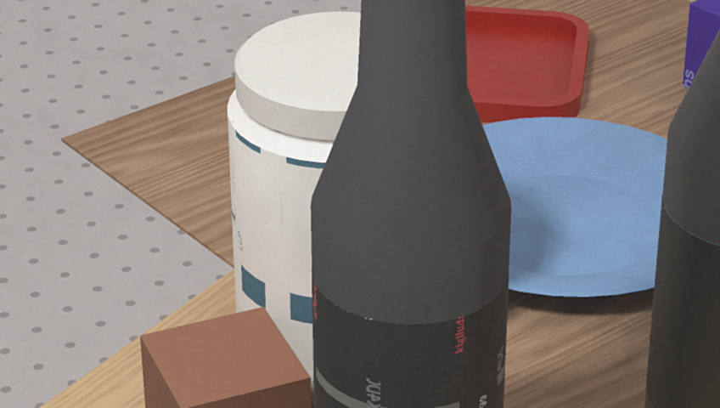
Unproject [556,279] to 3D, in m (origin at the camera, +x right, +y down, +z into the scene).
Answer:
(0.077, 0.029, 0.806)

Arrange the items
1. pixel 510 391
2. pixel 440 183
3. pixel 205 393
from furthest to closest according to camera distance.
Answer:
pixel 510 391 > pixel 205 393 > pixel 440 183

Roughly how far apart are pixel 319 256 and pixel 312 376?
13.8cm

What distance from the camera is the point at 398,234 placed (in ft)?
1.928

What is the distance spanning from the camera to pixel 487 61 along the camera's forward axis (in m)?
0.980

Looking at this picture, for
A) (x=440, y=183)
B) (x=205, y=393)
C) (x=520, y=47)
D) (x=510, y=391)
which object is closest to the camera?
(x=440, y=183)

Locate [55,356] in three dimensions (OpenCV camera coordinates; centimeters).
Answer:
(-28.5, 14.3, 192.6)

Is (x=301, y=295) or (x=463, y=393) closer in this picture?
(x=463, y=393)

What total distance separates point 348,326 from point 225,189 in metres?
0.285

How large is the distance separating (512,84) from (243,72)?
27.9 centimetres

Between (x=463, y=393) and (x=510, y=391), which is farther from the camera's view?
(x=510, y=391)

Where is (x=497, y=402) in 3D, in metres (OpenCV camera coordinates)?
(0.042, 0.061, 0.636)

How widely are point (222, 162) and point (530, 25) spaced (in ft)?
0.624

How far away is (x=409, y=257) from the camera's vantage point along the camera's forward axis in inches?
23.18

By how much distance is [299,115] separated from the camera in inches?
27.09

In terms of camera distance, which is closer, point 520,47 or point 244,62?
point 244,62

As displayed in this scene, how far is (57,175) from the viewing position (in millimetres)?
2209

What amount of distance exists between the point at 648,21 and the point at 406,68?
0.470 m

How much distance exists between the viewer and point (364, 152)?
1.928ft

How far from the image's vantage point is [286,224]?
2.327ft

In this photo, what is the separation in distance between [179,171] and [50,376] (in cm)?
103.5

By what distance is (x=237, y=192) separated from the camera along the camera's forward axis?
725mm

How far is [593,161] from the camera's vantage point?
889 mm
